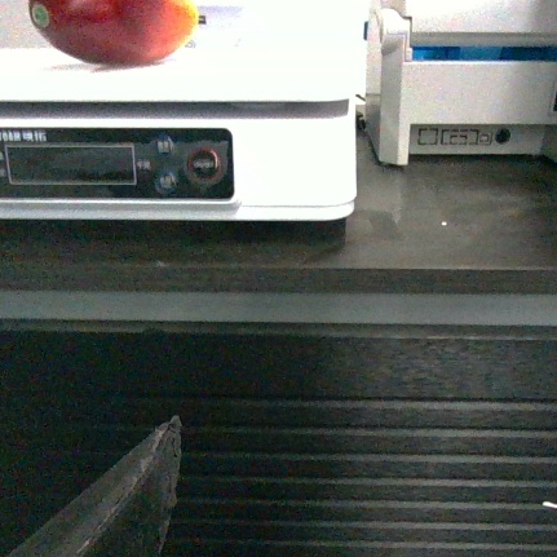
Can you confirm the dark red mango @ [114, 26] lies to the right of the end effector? no
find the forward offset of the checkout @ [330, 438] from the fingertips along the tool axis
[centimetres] 17.3 centimetres
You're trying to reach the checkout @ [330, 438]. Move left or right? left
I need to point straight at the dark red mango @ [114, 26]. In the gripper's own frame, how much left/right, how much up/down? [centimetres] left: 14.3 centimetres and up: 6.6 centimetres
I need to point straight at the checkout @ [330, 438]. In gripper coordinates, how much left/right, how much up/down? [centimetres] left: 1.7 centimetres and down: 16.3 centimetres
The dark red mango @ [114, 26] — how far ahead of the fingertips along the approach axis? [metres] 0.266 metres
